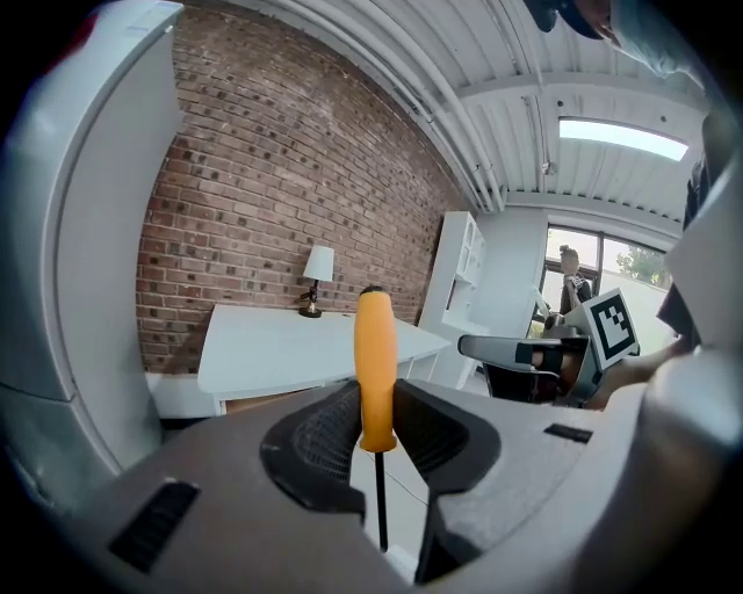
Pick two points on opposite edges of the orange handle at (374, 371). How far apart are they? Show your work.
Real span: about 2.4 cm
Edge pixels: (355, 371), (396, 371)
Span in pixels = 396 - 355 = 41 px
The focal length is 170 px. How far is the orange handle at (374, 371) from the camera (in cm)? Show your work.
Depth = focal length * real span / span in pixels = 170 * 2.4 / 41 = 10.0 cm
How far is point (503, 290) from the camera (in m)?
2.35
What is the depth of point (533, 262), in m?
2.06
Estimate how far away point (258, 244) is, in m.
0.77
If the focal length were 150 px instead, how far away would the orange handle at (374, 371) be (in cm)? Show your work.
Depth = focal length * real span / span in pixels = 150 * 2.4 / 41 = 8.8 cm
